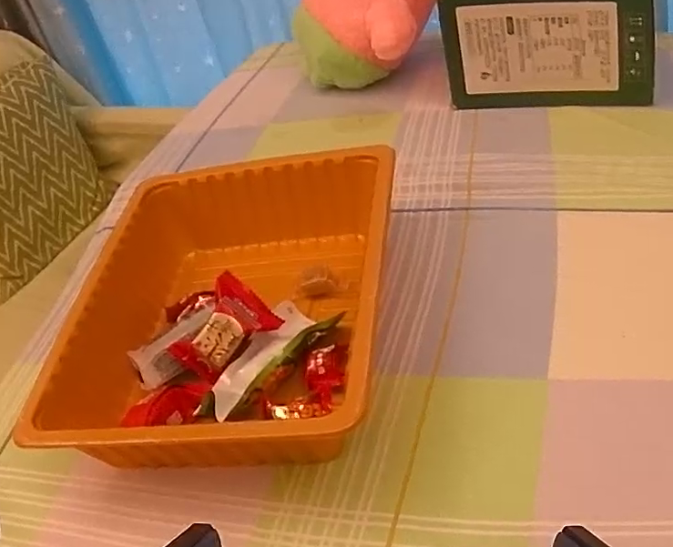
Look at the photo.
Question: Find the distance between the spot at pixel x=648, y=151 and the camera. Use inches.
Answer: Looks like 21.9 in.

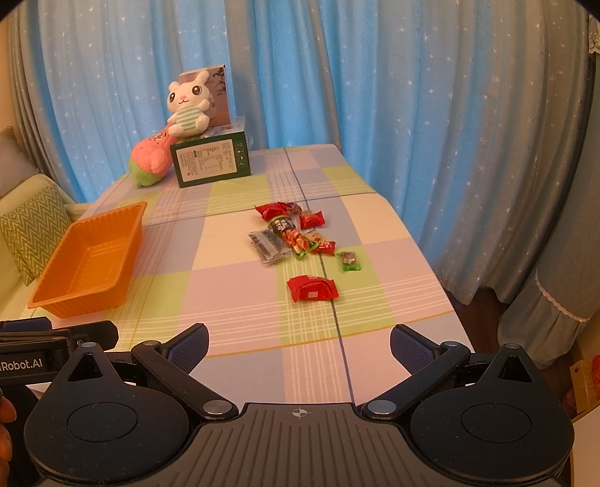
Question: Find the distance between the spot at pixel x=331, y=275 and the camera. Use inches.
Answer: Looks like 16.8 in.

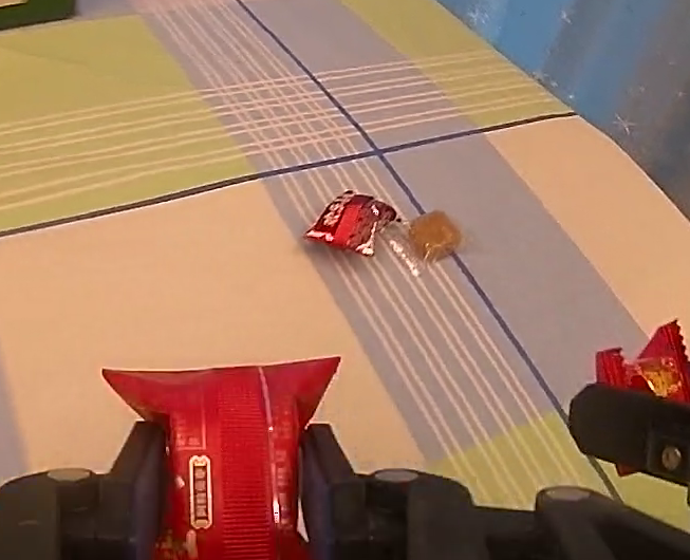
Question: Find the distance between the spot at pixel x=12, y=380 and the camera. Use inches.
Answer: Looks like 11.4 in.

